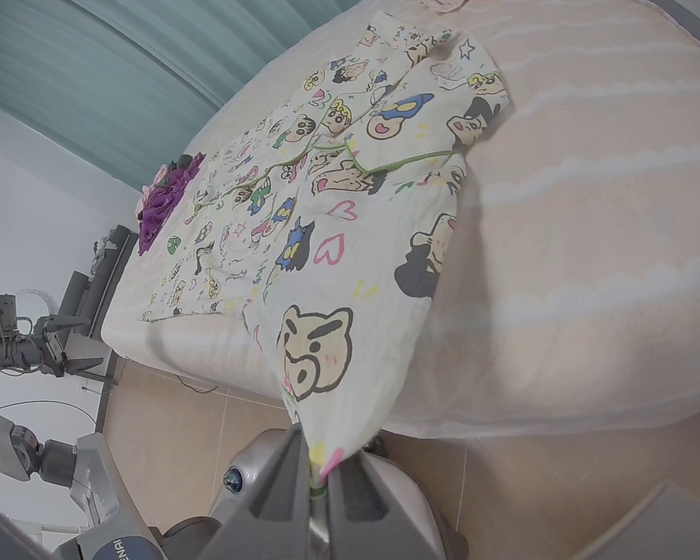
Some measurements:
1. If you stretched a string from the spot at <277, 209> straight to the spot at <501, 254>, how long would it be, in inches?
That's roughly 9.1 in.
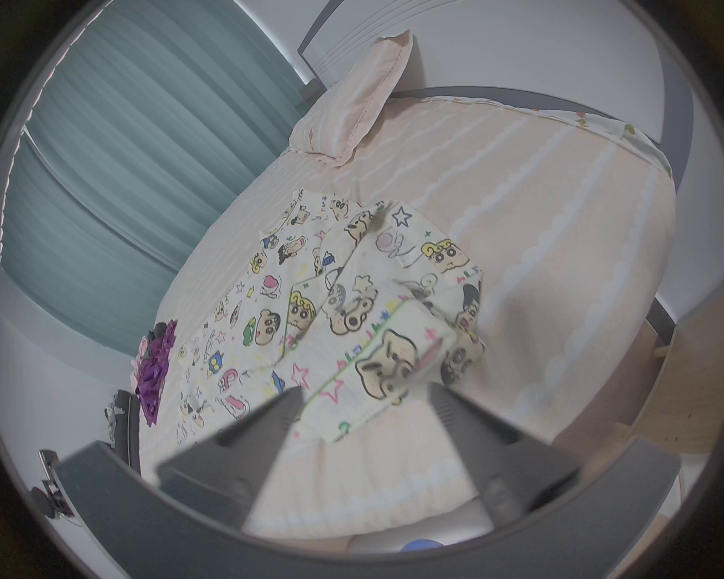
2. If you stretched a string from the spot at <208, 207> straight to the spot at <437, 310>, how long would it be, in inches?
That's roughly 66.7 in.
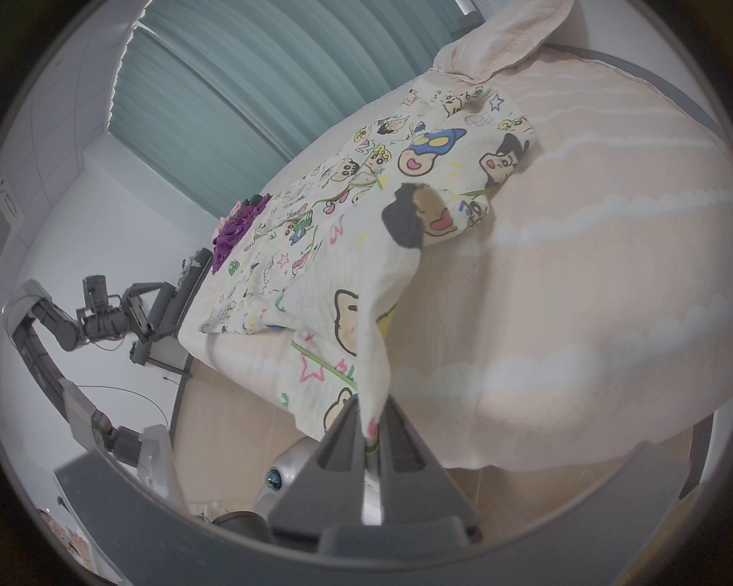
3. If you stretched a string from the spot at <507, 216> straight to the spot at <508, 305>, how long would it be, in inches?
That's roughly 2.5 in.
